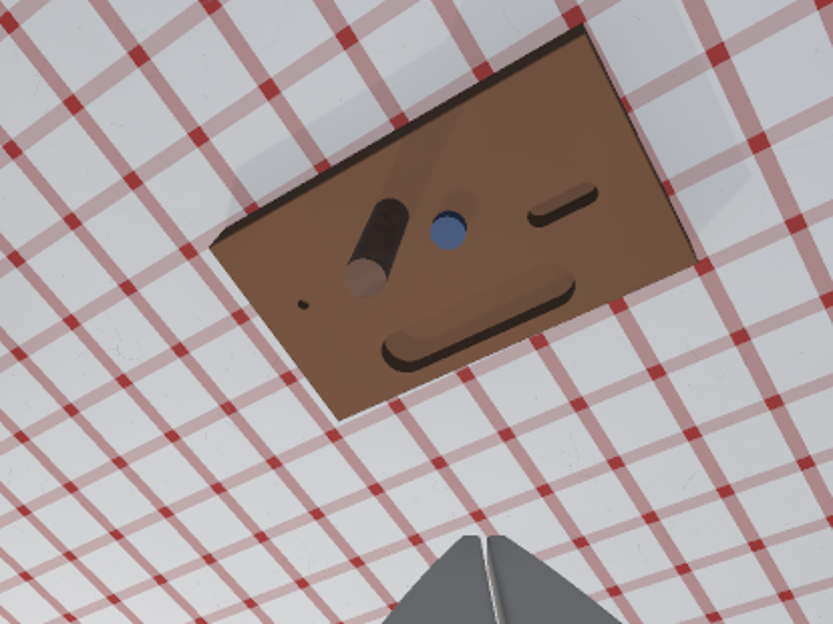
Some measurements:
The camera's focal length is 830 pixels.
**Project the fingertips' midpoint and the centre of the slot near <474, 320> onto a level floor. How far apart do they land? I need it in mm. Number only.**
68

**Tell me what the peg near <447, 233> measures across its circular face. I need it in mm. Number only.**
13

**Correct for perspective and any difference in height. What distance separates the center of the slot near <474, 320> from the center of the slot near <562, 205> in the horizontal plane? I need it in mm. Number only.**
59

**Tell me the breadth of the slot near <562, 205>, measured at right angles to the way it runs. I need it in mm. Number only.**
9

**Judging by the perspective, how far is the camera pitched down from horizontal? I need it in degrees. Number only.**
60

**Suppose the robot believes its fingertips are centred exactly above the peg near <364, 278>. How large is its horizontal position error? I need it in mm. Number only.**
51

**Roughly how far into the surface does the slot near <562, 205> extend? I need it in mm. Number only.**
12

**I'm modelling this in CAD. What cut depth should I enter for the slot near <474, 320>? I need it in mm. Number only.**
9

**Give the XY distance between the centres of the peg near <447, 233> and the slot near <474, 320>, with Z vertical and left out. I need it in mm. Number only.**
41

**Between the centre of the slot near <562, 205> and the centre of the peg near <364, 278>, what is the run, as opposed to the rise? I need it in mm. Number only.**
64

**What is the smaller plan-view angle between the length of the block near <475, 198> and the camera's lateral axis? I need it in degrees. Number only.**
31

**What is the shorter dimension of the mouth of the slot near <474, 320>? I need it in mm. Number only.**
20

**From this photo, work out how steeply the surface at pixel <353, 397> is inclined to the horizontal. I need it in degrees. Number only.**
0

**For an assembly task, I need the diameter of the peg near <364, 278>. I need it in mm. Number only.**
14

